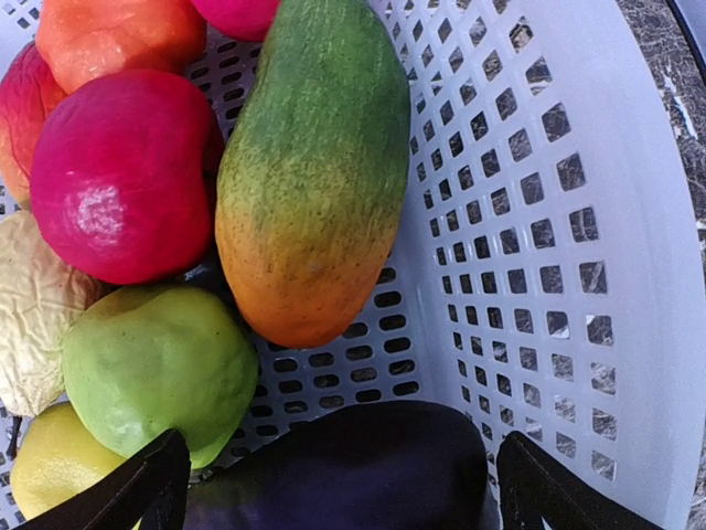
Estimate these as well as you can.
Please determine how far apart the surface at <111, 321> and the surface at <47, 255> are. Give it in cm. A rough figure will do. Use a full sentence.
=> The actual distance between the surface at <111, 321> and the surface at <47, 255> is close to 6 centimetres.
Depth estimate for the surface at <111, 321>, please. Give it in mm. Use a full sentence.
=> Relative to the camera, the surface at <111, 321> sits at a depth of 97 millimetres.
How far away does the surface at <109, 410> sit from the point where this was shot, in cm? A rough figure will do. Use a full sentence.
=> The surface at <109, 410> sits 9 centimetres from the camera.
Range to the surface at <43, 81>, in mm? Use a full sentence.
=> The z-distance from the camera to the surface at <43, 81> is 128 millimetres.
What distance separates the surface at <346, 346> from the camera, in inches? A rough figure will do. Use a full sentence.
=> The surface at <346, 346> sits 6 inches from the camera.
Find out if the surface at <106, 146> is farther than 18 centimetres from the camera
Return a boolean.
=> False
